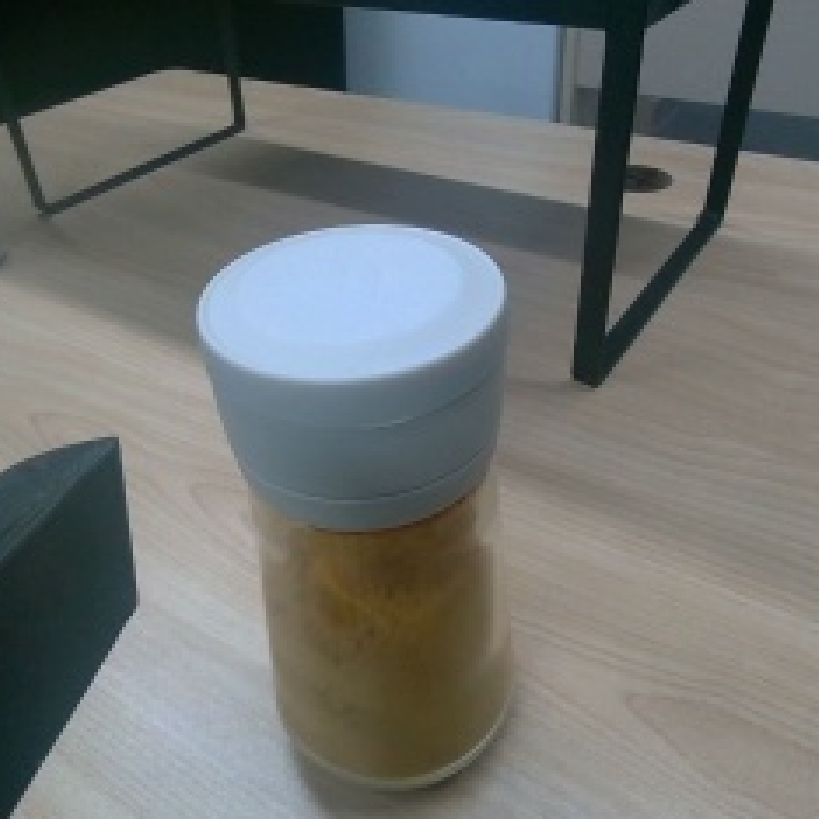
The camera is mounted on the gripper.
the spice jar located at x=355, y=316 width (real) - 6 centimetres.
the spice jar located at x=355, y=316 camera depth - 16 centimetres.
